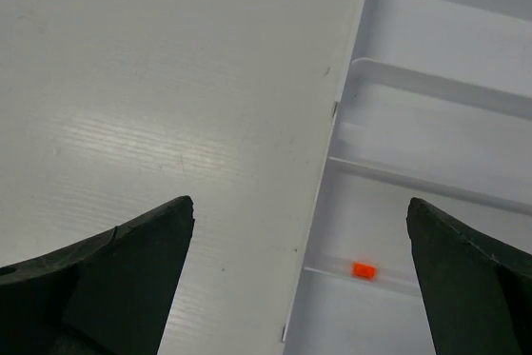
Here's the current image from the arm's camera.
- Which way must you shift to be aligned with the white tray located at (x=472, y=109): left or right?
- Horizontally, the white tray located at (x=472, y=109) is offset from the gripper to the right.
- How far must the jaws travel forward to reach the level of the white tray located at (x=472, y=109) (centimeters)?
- For the fingertips to be even with the white tray located at (x=472, y=109), the arm must advance 15.3 centimeters.
